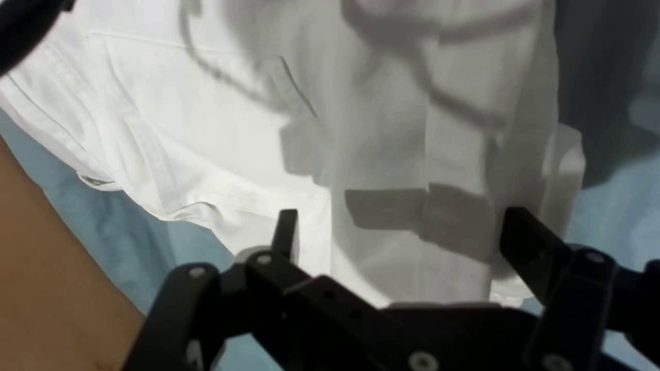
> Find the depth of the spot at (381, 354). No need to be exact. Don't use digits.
seventy-one millimetres
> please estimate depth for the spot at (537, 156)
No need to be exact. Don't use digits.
one hundred forty-eight millimetres
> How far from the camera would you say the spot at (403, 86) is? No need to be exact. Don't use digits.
one hundred fifty-six millimetres
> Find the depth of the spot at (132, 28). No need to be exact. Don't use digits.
two hundred three millimetres
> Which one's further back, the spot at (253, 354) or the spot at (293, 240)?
the spot at (253, 354)
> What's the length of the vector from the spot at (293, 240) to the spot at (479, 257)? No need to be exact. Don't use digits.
eighty-one millimetres
